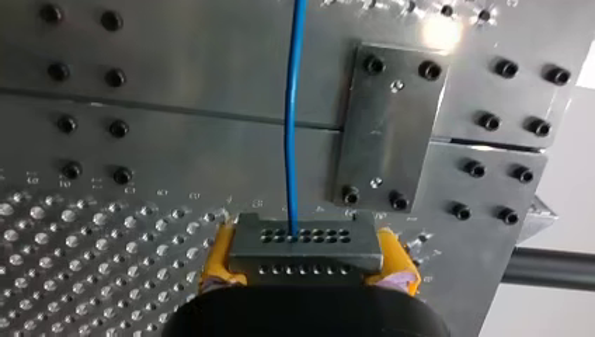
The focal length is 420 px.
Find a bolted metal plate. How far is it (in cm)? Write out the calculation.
Location: (395, 98)
Opposite edges: (377, 209), (404, 50)
Apparent size = √((404 - 377)² + (209 - 50)²) = 161 px
True size ≈ 9.5 cm
Depth = focal length × true size / apparent size = 420 × 9.5 / 161 = 24.8 cm
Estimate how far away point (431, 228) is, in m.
0.275
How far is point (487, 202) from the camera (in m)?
0.267
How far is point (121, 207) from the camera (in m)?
0.272
